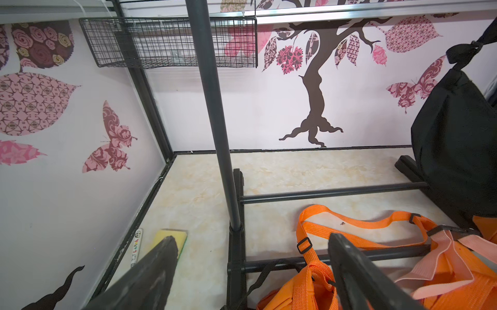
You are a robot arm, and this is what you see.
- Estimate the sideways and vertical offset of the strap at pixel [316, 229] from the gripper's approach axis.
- Shift 6.3 inches to the right and 10.3 inches down.
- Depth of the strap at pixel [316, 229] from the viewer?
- Close to 16.4 inches.
